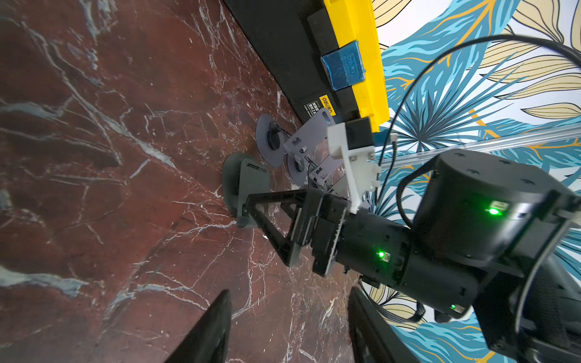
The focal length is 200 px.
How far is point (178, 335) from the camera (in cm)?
18.0
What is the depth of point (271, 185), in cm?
33.7
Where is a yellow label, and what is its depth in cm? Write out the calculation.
Position in the image: (323, 99)
Edge pixels: (322, 95), (332, 115)
Span in pixels = √((332 − 322)² + (115 − 95)²) = 22 px
Physical span ≈ 4.5 cm
Distance = focal length × physical span ÷ span in pixels = 200 × 4.5 ÷ 22 = 40.9 cm
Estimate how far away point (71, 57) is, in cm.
14.3
